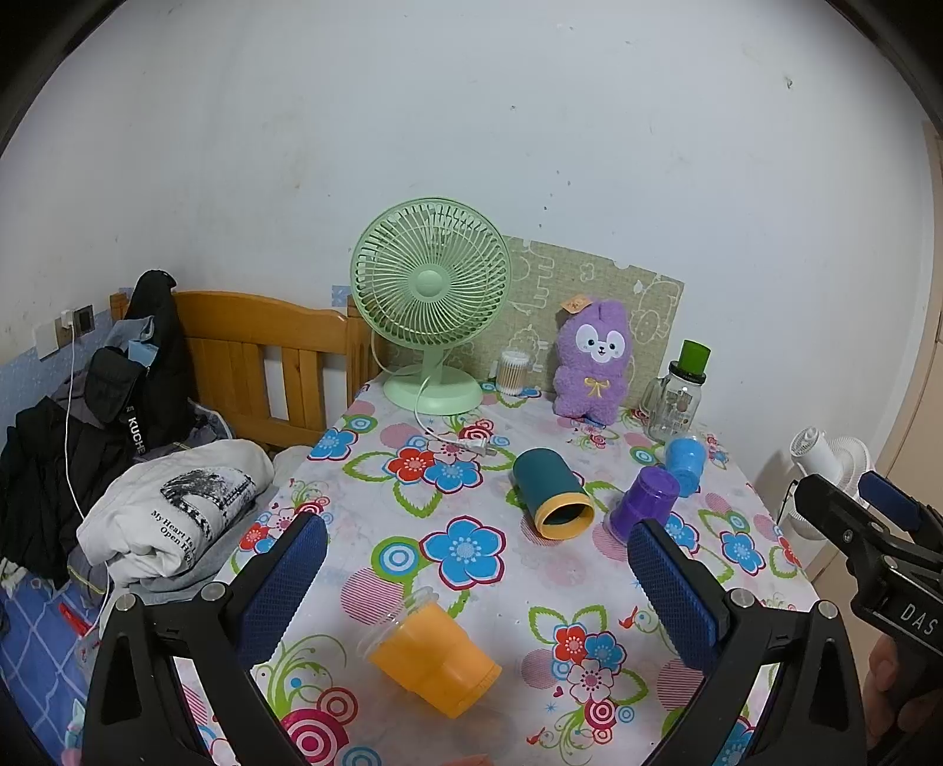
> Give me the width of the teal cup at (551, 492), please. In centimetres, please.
6.5 cm
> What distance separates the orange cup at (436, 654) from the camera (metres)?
0.187 m
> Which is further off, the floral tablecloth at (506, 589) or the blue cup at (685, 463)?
The blue cup
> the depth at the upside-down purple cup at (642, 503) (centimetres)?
34.9 cm
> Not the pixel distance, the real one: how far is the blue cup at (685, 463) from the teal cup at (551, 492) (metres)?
0.241 m
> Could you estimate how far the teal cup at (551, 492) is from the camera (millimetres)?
358 mm
